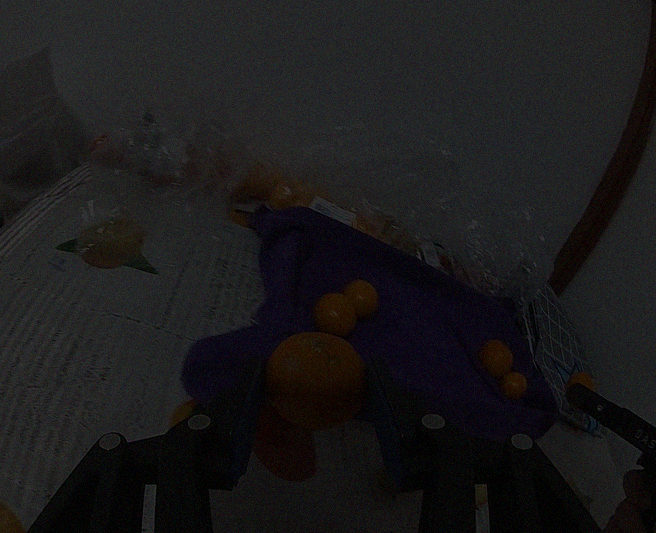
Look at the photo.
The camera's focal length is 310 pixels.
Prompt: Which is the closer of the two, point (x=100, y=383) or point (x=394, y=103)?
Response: Point (x=100, y=383) is closer.

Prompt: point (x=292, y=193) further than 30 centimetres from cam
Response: Yes.

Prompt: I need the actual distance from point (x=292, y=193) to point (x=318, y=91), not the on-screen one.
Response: approx 17 centimetres

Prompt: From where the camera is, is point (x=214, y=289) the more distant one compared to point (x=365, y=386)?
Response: Yes.

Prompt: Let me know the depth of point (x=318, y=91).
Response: I'd estimate 40 centimetres.

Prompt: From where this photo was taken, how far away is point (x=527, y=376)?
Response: Point (x=527, y=376) sits about 30 centimetres away.

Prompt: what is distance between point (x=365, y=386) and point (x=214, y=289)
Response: 15 centimetres

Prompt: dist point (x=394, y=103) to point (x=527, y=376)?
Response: 43 centimetres or so.

